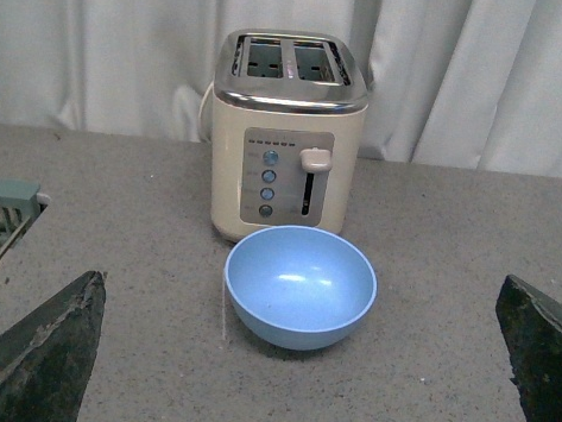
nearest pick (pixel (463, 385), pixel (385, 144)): Pixel (463, 385)
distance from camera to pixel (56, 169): 65 cm
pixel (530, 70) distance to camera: 66 cm
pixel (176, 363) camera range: 40 cm
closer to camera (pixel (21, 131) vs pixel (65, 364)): Pixel (65, 364)
